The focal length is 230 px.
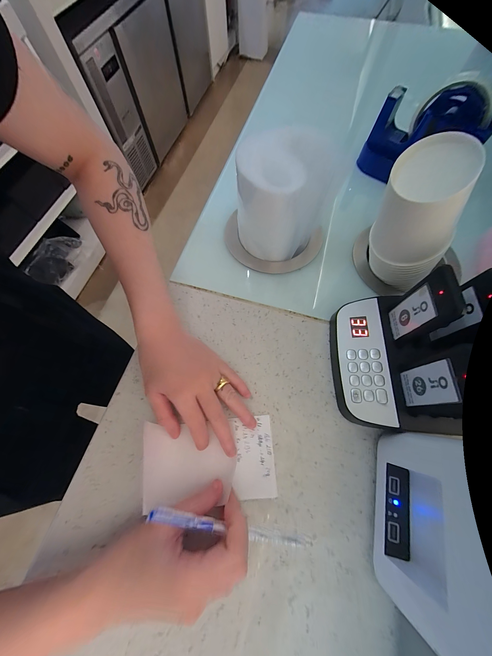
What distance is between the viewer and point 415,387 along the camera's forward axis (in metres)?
0.219

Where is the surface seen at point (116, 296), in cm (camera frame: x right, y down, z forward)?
(-73.2, -18.0, 127.7)

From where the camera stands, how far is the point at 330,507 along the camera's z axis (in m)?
0.234

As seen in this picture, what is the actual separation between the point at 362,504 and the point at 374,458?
4.6cm

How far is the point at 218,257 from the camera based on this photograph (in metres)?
0.475

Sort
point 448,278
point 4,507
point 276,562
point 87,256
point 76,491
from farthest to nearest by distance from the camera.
point 87,256 → point 4,507 → point 76,491 → point 276,562 → point 448,278

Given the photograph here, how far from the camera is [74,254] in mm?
1190

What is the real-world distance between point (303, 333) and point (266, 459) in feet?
0.508

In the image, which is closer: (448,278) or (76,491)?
(448,278)

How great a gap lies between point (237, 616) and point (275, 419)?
0.169 meters

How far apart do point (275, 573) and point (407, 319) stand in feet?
0.908

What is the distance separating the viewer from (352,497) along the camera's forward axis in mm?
235

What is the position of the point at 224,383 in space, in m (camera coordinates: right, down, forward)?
(-0.024, 0.063, 0.255)

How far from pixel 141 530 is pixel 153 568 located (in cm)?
2.7

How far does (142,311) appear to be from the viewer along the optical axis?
0.813 feet

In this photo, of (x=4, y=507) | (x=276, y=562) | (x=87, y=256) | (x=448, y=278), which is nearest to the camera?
(x=448, y=278)

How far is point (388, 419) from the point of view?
0.229m

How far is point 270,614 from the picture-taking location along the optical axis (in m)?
0.201

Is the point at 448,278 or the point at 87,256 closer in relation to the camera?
the point at 448,278

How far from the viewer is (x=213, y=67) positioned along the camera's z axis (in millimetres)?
1922

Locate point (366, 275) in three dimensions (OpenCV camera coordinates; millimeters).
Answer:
(186, -81, 349)

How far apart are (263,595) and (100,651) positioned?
0.144 metres
